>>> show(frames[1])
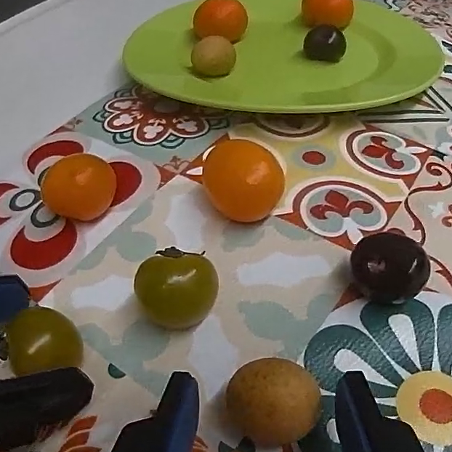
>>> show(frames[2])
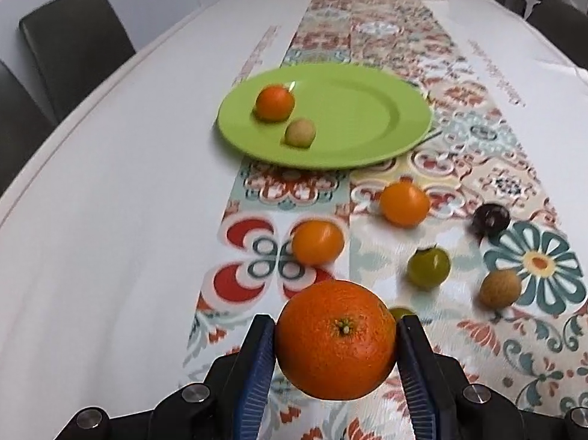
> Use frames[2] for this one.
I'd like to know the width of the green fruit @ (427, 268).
0.027 m
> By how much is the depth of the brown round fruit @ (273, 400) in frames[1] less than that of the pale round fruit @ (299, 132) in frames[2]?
0.207 m
